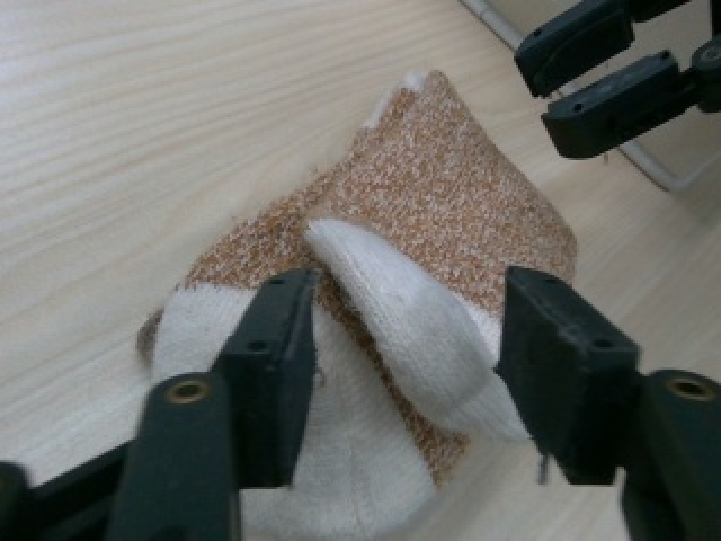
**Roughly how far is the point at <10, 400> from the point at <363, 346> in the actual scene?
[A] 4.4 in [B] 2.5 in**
A

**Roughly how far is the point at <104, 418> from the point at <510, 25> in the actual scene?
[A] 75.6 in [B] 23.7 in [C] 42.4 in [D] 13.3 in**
D

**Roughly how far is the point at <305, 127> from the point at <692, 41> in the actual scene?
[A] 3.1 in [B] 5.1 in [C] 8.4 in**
C

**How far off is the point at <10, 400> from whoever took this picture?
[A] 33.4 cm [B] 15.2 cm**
B

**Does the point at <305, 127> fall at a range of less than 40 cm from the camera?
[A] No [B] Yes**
B

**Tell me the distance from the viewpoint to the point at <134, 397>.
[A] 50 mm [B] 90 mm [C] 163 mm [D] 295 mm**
C

